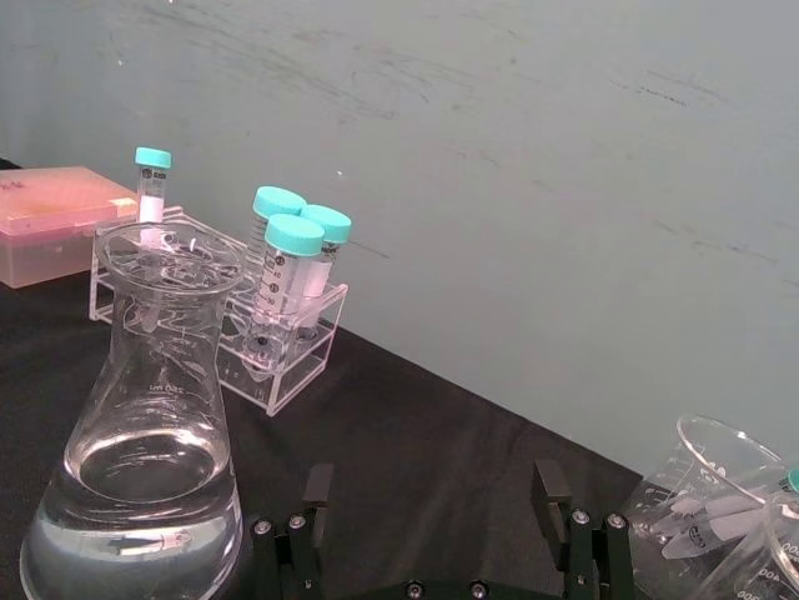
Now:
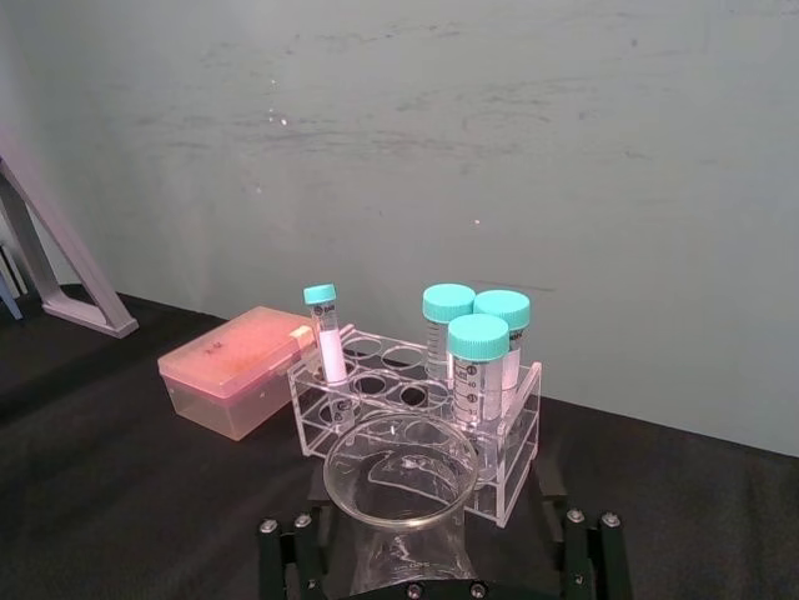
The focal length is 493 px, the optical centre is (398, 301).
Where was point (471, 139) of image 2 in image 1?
[355, 92]
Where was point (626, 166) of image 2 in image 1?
[477, 166]
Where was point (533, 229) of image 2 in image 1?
[387, 196]
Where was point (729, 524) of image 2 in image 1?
[456, 449]
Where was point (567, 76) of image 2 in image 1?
[454, 67]
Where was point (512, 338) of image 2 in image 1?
[326, 249]
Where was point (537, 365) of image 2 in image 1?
[343, 286]
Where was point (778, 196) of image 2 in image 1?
[578, 230]
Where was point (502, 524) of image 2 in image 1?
[271, 413]
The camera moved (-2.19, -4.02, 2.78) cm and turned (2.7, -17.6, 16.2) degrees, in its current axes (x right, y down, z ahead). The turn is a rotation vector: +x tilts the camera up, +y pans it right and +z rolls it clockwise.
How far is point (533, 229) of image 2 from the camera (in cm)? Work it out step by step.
In image 1: (387, 196)
Lens distortion: small
Corrected for the turn = (387, 196) rotated by (-2.7, 17.6, -16.2) degrees = (513, 203)
Shift in y = 203 − 229 = -26 px
Pixels from centre = 203 − 301 = -98 px
Depth = (focal length × move down − pixels from centre × move ahead) ÷ shift = (493 × (-4.02) − (-98) × 2.78) ÷ (-26) = (-1981.86 − (-272.44)) ÷ (-26) = -1709.42 ÷ (-26) = 65.7 cm
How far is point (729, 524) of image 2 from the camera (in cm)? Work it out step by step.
In image 1: (456, 449)
Lens distortion: small
Corrected for the turn = (456, 449) rotated by (-2.7, 17.6, -16.2) degrees = (670, 444)
Shift in y = 444 − 524 = -80 px
Pixels from centre = 444 − 301 = 143 px
Depth = (focal length × move down − pixels from centre × move ahead) ÷ shift = (493 × (-4.02) − 143 × 2.78) ÷ (-80) = (-1981.86 − 397.54) ÷ (-80) = -2379.4 ÷ (-80) = 29.7 cm
